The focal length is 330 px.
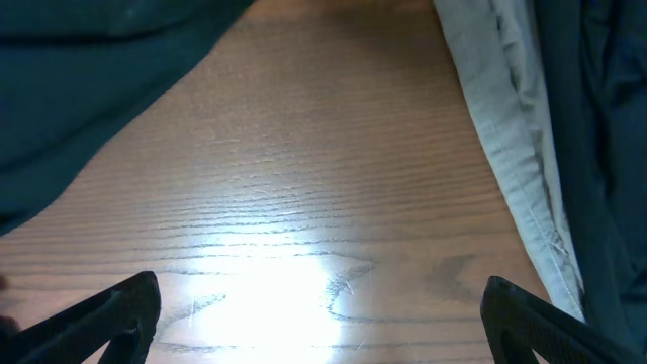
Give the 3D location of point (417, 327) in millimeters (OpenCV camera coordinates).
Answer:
(77, 117, 261)

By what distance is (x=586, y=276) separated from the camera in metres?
0.224

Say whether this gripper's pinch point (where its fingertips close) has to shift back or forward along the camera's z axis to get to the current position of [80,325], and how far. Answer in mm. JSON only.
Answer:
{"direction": "back", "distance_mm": 29}

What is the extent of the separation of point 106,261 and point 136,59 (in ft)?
0.496

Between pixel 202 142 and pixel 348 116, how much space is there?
0.344ft

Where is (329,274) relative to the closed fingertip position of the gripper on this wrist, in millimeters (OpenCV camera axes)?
(7, 37, 157)

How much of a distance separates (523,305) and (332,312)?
0.654 ft

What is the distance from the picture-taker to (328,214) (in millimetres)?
244

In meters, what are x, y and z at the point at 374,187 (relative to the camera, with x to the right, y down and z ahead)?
(0.040, 0.005, 0.240)

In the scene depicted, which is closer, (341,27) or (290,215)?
(341,27)

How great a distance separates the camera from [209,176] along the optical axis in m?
0.237

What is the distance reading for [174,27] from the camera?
0.717 feet

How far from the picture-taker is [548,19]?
201 millimetres

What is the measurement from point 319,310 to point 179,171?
0.150 m

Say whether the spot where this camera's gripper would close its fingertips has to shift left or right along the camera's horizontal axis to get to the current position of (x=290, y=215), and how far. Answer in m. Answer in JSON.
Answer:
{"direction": "left", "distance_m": 0.022}

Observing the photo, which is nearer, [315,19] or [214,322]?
[315,19]

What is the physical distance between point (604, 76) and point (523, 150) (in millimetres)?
63

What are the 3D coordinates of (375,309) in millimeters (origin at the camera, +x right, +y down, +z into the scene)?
(43, 102, 258)

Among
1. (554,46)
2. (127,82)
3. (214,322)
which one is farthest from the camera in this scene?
(214,322)

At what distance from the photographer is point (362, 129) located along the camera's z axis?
9.17 inches

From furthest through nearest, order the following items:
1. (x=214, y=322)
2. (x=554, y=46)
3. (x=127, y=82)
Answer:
1. (x=214, y=322)
2. (x=127, y=82)
3. (x=554, y=46)

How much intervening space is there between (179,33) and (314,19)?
0.092 metres

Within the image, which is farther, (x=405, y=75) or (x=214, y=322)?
(x=214, y=322)

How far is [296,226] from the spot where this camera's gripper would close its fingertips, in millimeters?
151

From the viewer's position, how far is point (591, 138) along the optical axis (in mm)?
213

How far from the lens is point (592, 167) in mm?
212

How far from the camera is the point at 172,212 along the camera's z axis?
9.51 inches
